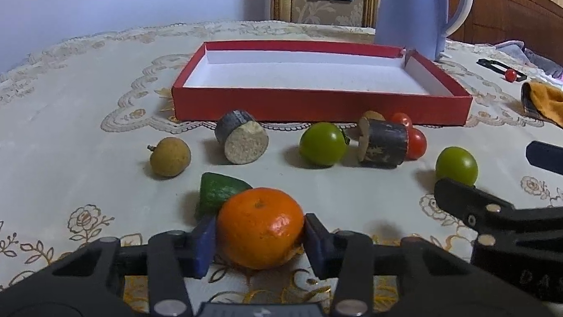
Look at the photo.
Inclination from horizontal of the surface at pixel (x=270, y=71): 1 deg
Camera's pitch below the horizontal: 35 deg
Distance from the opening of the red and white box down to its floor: 3.1cm
